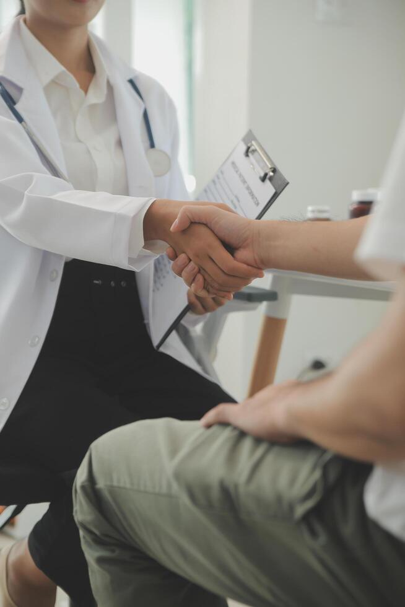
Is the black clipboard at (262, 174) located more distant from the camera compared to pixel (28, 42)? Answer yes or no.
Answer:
no
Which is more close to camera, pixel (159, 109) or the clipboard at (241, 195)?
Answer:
The clipboard at (241, 195) is in front.
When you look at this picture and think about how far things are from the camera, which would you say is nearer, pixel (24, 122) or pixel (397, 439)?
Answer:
pixel (397, 439)
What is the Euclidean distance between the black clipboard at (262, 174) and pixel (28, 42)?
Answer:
My estimate is 0.46 meters.
